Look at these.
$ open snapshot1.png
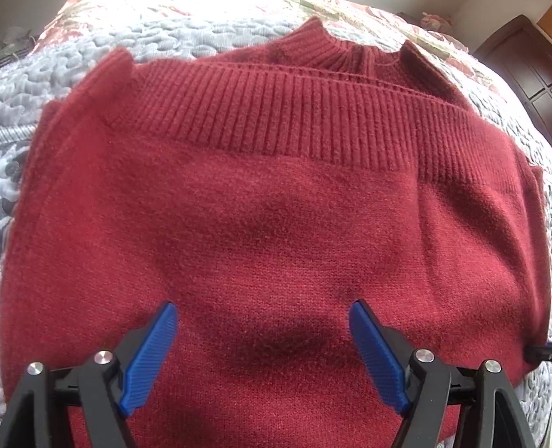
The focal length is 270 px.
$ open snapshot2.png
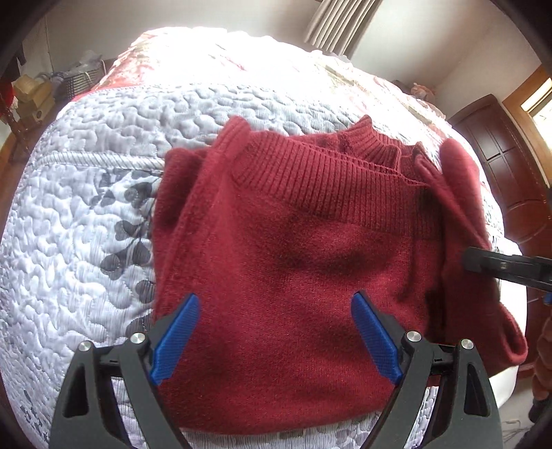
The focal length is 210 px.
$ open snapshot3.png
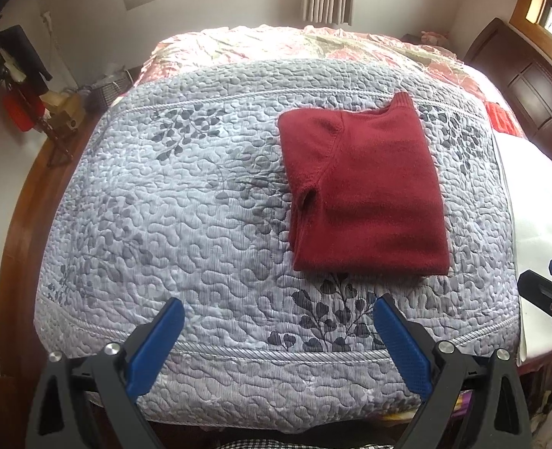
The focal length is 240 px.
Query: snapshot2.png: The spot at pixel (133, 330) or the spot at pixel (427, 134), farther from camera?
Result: The spot at pixel (427, 134) is further away.
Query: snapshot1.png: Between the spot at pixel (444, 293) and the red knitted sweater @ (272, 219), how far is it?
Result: I get 12.3 cm.
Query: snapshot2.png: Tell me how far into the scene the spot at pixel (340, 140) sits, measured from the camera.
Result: About 22.0 cm.
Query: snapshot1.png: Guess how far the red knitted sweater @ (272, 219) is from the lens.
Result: About 14.3 cm.
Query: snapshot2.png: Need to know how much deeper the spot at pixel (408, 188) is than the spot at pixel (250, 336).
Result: 5.9 cm behind.
